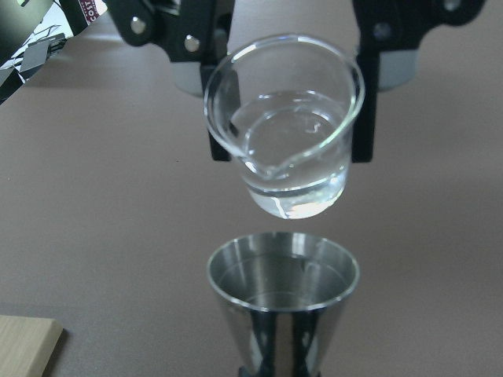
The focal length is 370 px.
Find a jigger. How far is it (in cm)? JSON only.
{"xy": [284, 284], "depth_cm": 14.2}
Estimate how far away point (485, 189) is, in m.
0.389
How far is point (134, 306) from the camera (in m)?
0.323
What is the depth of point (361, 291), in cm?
31.5
